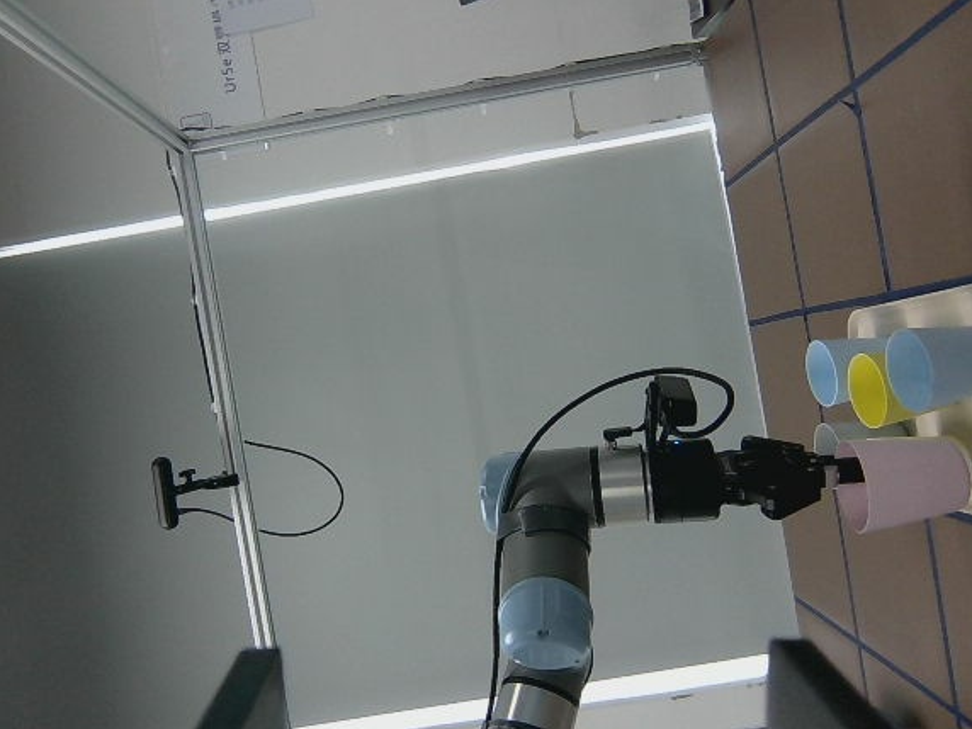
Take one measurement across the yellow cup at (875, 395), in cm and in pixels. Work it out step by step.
Real span ~ 7.6 cm
Edges: (855, 355), (890, 424)
Span in the image = sqrt((890 - 855)**2 + (424 - 355)**2) = 77 px
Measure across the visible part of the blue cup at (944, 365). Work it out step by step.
Real span ~ 6.7 cm
Edges: (943, 329), (946, 405)
Span in the image = sqrt((946 - 943)**2 + (405 - 329)**2) = 76 px
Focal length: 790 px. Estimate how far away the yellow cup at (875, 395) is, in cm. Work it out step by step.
Distance = focal length * real span / span in the image = 790 * 7.6 / 77 = 78.0 cm
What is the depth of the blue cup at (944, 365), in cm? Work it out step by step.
Distance = focal length * real span / span in the image = 790 * 6.7 / 76 = 69.6 cm
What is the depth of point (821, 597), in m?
1.24
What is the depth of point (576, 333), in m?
2.47
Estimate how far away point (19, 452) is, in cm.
250.8
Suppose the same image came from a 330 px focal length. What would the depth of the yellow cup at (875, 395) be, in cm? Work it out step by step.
Distance = focal length * real span / span in the image = 330 * 7.6 / 77 = 32.6 cm
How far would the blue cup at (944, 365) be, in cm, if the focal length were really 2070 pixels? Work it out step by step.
Distance = focal length * real span / span in the image = 2070 * 6.7 / 76 = 182.5 cm
